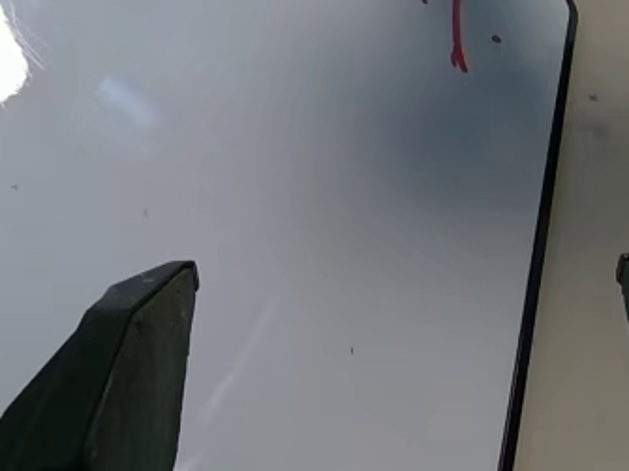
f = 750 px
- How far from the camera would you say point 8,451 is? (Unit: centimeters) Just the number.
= 7.9
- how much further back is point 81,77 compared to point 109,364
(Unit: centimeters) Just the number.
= 7.8
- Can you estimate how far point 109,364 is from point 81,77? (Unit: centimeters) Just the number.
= 9.6
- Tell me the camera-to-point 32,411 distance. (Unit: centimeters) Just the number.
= 8.4
